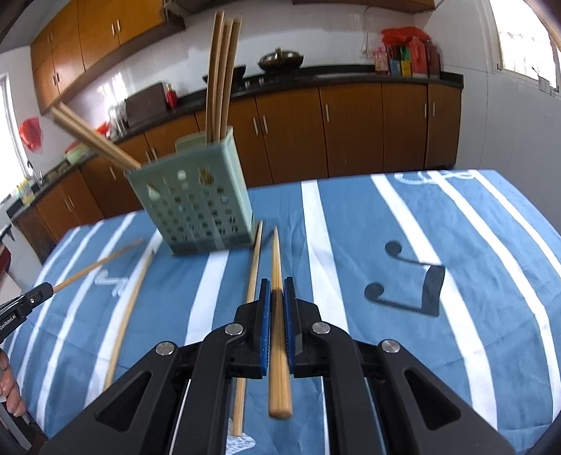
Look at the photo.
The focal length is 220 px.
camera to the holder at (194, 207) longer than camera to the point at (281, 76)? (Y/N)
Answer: N
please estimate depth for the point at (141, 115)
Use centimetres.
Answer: roughly 150.3 centimetres
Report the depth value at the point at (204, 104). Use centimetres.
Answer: roughly 113.0 centimetres
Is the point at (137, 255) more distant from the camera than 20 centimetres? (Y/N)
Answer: Y
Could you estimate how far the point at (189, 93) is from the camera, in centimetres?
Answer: roughly 151.5 centimetres
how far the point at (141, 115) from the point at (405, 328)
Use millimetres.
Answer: roughly 2166 millimetres
